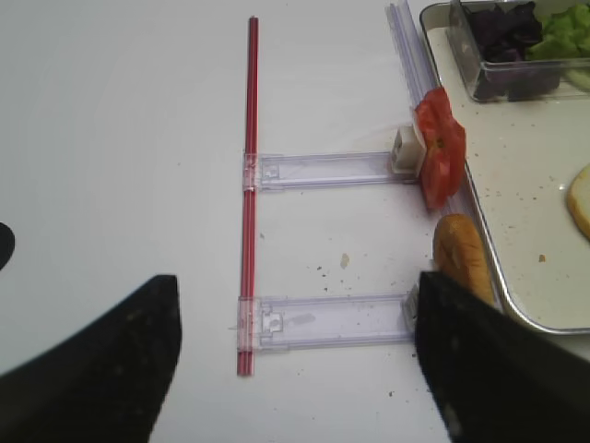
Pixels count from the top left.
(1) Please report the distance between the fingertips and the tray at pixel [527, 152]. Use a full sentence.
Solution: Distance from the claw tips to the tray at pixel [527, 152] is estimated at 36.2 centimetres.
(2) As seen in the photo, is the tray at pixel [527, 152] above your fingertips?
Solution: Yes.
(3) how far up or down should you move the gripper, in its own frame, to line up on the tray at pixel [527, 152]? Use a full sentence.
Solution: The TCP, moving up or down in the gripper frame to center on the tray at pixel [527, 152], needs to go 3.9 centimetres down.
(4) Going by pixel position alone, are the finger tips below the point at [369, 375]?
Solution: No.
